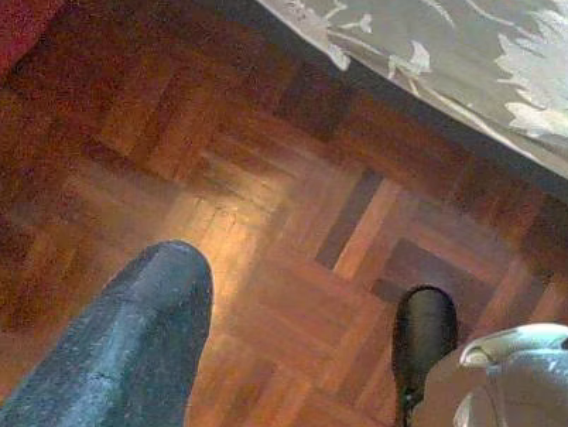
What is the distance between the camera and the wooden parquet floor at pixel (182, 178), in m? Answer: 0.682 m
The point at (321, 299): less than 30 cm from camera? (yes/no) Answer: No
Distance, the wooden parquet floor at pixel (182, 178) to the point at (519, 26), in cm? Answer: 45.0 cm
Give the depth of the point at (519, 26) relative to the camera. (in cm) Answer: 31.0 cm
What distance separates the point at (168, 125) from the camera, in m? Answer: 0.688 m
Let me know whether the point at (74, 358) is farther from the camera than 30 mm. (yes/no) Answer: Yes
